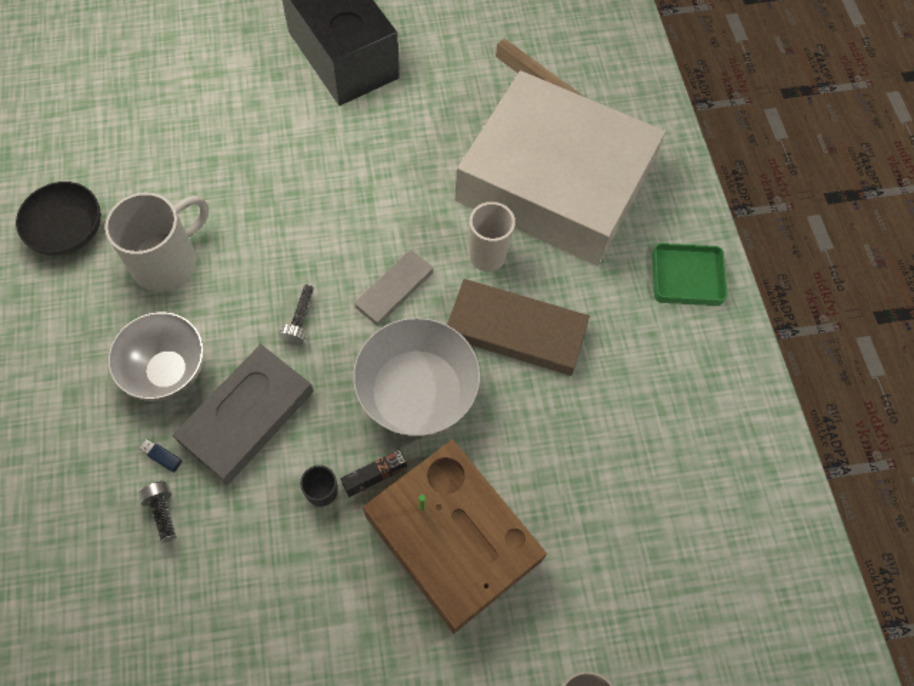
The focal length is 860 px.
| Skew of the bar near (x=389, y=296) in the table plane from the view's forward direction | 37° |
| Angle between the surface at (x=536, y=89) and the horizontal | 0° |
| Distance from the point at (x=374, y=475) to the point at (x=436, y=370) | 137 millimeters |
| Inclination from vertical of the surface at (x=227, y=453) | 90° |
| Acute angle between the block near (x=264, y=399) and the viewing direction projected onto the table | 34° |
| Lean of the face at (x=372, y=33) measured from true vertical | 89° |
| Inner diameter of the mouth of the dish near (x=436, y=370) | 125 millimeters |
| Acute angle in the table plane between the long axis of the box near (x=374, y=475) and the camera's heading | 57° |
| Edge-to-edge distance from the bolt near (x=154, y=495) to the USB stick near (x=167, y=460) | 15 millimeters |
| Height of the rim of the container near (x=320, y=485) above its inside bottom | 27 millimeters |
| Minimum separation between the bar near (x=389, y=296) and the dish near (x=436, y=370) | 35 millimeters |
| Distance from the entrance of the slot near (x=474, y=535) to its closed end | 5 millimeters |
